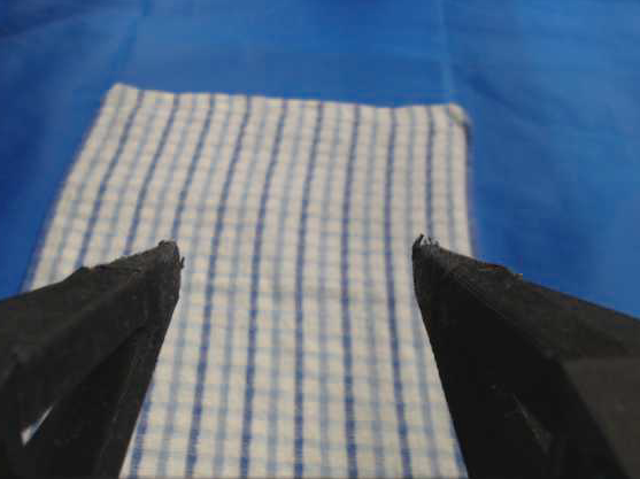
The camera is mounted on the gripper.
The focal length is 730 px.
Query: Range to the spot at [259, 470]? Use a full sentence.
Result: The estimated depth of the spot at [259, 470] from the camera is 14.2 in.
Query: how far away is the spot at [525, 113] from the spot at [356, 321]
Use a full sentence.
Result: The straight-line distance between the spot at [356, 321] and the spot at [525, 113] is 9.6 in.
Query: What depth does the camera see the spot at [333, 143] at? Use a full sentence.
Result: Seen from the camera, the spot at [333, 143] lies at a depth of 20.9 in.
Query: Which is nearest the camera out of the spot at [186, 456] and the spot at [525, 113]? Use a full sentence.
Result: Depth-wise, of the spot at [186, 456] and the spot at [525, 113], the nearer is the spot at [186, 456].
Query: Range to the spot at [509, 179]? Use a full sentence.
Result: The camera depth at the spot at [509, 179] is 20.2 in.
